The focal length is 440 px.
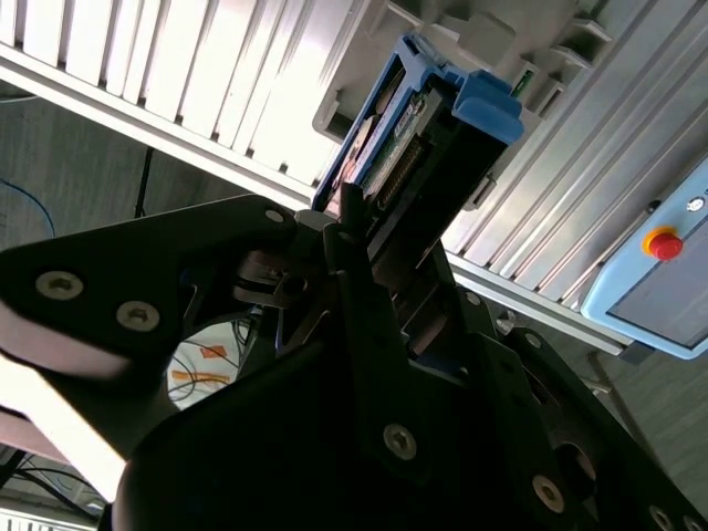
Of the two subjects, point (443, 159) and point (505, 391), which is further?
point (443, 159)

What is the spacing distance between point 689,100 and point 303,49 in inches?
15.53

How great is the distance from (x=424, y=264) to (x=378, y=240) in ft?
0.052

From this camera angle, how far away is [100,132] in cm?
130.0

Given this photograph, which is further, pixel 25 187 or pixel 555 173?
pixel 25 187

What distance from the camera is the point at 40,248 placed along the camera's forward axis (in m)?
0.075

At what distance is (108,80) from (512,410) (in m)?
0.499

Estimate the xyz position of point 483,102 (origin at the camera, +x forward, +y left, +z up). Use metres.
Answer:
(0.109, -0.033, 0.040)

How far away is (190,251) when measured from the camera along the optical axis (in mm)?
91

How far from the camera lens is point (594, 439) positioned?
9.9 cm

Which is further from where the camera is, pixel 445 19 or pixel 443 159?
pixel 445 19

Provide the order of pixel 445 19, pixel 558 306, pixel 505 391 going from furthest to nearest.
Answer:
pixel 558 306, pixel 445 19, pixel 505 391

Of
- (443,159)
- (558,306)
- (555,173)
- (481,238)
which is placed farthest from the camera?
(558,306)

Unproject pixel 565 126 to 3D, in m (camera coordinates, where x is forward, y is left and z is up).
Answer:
(0.457, -0.224, 0.144)

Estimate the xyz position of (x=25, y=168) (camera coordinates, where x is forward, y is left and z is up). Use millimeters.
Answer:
(1373, 1037, 301)

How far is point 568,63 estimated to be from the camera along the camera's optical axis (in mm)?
415

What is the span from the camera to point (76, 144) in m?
1.325

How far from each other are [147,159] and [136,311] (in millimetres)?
1427

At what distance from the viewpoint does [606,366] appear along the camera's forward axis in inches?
72.37

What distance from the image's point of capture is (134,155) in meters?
1.338

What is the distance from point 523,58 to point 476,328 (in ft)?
1.276

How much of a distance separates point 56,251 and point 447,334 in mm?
91

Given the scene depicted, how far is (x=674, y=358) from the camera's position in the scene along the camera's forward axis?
5.991ft
